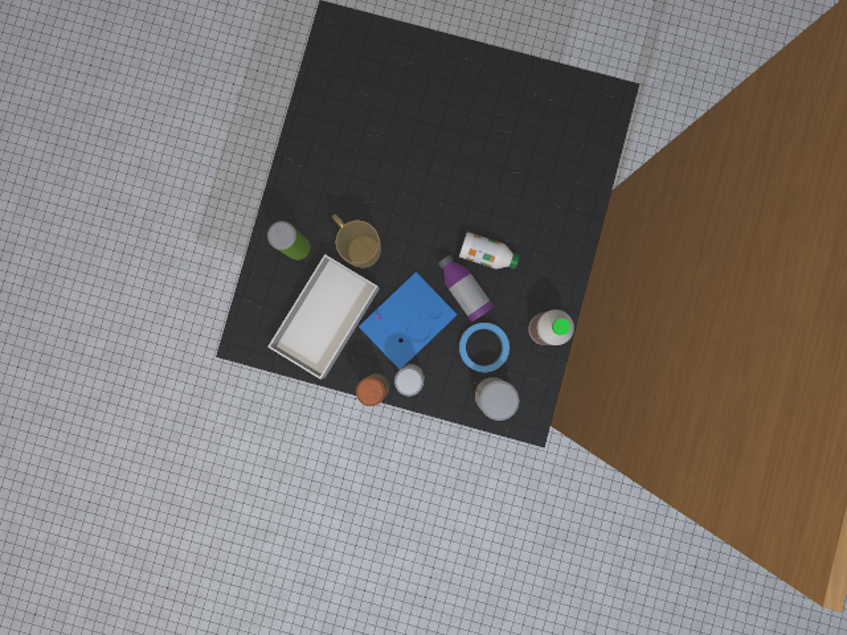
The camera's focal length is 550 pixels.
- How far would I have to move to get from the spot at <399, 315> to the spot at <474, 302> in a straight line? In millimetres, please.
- 158 millimetres
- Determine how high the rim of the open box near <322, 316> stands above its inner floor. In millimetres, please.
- 46 millimetres
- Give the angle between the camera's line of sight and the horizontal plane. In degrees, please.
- 87 deg
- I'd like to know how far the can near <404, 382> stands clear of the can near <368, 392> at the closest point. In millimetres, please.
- 20 millimetres
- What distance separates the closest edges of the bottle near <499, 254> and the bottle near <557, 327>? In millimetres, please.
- 104 millimetres
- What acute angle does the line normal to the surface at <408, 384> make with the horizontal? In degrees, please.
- 90 deg
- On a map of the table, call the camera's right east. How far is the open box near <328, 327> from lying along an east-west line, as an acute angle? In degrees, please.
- 59 deg
